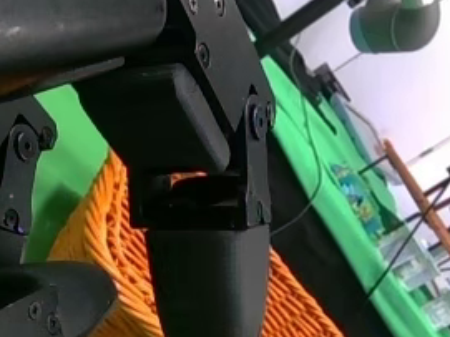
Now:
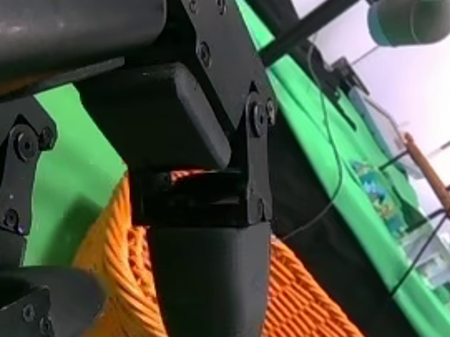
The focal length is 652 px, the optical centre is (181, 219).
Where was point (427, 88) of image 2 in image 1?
[407, 96]
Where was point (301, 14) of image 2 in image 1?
[283, 16]
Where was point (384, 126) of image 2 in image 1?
[364, 132]
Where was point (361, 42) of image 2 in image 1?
[342, 48]
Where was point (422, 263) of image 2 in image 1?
[398, 265]
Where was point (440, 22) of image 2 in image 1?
[420, 30]
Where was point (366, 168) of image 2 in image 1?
[345, 171]
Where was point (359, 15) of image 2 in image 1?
[341, 20]
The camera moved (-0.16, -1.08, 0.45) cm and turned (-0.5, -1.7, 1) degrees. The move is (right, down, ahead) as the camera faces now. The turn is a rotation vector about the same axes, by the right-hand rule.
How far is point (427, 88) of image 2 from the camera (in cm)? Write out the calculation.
Match in image 1: (407, 96)
Lens distortion: small
Without the rotation = (407, 96) rotated by (0.5, 1.7, -1) degrees = (427, 85)
Disparity in y = 85 − 88 = -3 px, too small to triangulate
Estimated depth ≈ 193.7 cm
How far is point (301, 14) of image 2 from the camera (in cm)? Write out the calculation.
Match in image 1: (283, 16)
Lens distortion: small
Without the rotation = (283, 16) rotated by (0.5, 1.7, -1) degrees = (300, 7)
Disparity in y = 7 − 14 = -7 px, too small to triangulate
Estimated depth ≈ 182.2 cm
